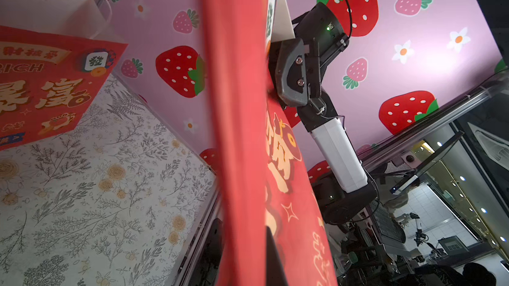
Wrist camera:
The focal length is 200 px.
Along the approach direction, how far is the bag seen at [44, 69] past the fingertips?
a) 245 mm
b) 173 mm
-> a
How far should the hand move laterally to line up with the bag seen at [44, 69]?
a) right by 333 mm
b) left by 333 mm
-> b
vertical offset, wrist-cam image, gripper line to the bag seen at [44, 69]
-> up by 8 mm
